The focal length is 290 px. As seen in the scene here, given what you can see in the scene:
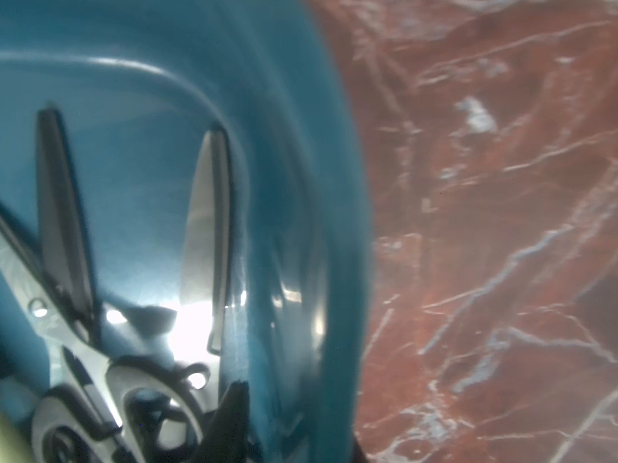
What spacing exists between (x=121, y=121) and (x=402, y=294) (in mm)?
116

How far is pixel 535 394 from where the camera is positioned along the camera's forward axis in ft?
0.512

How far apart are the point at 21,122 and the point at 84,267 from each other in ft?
0.150

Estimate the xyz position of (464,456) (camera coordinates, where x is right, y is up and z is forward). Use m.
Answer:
(0.082, -0.113, 0.166)

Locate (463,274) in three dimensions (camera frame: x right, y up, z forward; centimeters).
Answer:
(6.0, -1.6, 12.3)

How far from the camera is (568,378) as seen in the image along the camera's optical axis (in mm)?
155

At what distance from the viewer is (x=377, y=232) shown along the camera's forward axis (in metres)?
0.110

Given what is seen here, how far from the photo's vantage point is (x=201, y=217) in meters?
0.093

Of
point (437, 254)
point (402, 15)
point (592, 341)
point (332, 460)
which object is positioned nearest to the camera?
point (332, 460)

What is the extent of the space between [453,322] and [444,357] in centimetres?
1.8

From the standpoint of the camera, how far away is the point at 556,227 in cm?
12.2

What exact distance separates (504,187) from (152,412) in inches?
5.83

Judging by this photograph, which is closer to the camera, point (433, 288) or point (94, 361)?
point (94, 361)

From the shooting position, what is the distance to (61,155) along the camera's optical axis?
0.082 meters

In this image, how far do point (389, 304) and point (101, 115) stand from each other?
12.1 centimetres

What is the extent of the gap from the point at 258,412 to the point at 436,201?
102 millimetres

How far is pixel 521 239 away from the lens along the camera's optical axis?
12.2cm

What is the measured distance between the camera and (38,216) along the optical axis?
8.5cm

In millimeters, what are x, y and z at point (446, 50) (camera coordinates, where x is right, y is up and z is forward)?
(40, 51, 93)

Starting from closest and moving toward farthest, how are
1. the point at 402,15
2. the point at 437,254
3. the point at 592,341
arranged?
the point at 402,15, the point at 437,254, the point at 592,341

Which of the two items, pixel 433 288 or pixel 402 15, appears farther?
pixel 433 288

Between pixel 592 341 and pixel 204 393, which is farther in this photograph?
pixel 592 341

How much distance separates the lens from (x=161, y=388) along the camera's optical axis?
9.7 cm
